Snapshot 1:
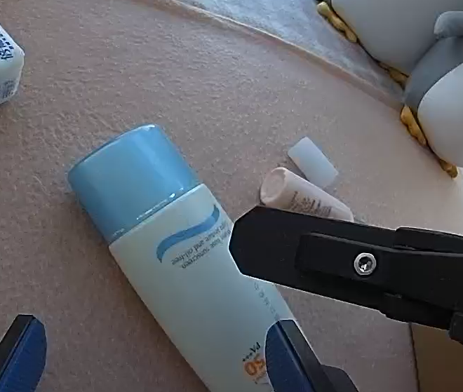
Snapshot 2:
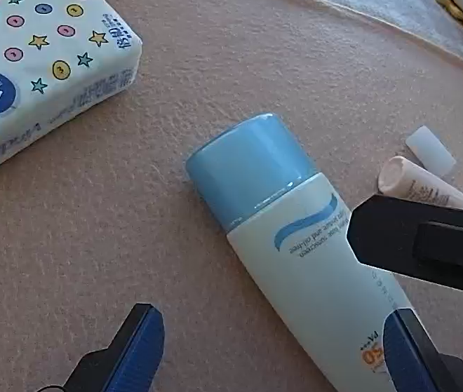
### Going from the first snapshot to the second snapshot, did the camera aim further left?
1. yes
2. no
1

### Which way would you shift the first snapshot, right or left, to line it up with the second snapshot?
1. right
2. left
1

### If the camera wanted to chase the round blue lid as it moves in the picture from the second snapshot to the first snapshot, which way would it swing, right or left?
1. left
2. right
1

